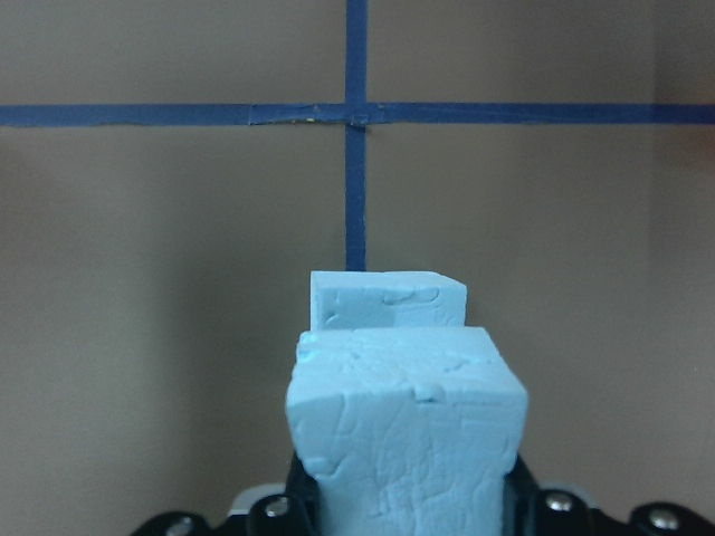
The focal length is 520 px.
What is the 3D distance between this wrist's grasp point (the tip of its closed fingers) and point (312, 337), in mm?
47

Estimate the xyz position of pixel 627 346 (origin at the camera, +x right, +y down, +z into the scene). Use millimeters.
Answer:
(140, 40, 272)

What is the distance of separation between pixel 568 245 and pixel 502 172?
0.166ft

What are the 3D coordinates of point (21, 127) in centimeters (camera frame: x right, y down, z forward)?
(-15.6, -6.6, 23.8)

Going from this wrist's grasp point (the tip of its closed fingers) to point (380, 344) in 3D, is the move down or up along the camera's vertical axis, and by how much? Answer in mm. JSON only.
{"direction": "up", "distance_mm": 36}

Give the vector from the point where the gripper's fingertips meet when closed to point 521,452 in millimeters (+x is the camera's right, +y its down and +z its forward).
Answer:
(72, 39, 113)

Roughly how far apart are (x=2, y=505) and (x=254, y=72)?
24.6 centimetres

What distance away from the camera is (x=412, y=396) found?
122 millimetres

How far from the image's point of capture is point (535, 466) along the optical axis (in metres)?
0.275

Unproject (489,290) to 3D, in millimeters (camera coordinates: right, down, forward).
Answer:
(66, 11, 263)

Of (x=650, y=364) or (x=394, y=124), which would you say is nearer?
(x=394, y=124)

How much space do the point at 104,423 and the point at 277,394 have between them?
8.6cm

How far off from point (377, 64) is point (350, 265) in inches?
3.83

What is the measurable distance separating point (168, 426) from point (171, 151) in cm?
13.4

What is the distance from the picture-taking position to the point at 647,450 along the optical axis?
0.915ft

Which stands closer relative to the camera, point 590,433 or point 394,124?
point 394,124

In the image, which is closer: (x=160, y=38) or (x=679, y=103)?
(x=160, y=38)

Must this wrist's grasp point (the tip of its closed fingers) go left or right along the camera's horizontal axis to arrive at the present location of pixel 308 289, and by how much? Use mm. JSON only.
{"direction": "left", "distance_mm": 38}

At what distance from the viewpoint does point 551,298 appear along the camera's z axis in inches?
10.48

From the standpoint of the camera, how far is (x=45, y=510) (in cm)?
25.7

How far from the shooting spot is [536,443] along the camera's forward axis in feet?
0.897

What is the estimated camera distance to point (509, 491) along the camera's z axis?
12.1cm

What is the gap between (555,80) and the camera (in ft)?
0.837

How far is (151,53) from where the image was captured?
0.239m

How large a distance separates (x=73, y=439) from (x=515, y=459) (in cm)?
22.4
